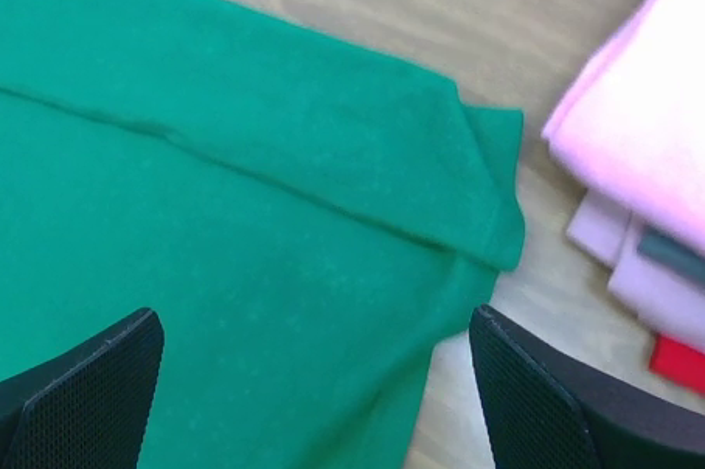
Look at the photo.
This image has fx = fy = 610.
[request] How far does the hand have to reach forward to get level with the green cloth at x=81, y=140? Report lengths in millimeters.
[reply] 148 millimeters
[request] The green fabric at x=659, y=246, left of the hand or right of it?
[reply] right
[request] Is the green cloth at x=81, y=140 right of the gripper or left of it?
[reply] left
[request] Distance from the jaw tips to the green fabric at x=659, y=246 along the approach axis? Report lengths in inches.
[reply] 2.6 inches
